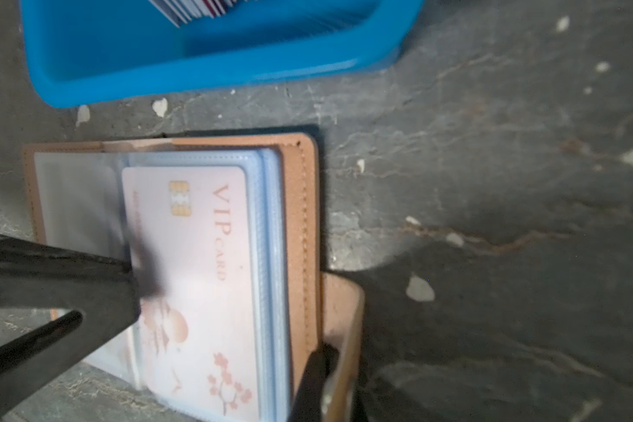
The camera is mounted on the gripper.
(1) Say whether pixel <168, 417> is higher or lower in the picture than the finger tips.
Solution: lower
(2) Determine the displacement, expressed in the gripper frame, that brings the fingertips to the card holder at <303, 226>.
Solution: 0.009 meters left; 0.040 meters up; 0.015 meters forward
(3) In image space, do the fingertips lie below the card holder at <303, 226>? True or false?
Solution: true
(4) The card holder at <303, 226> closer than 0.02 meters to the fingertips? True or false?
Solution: false
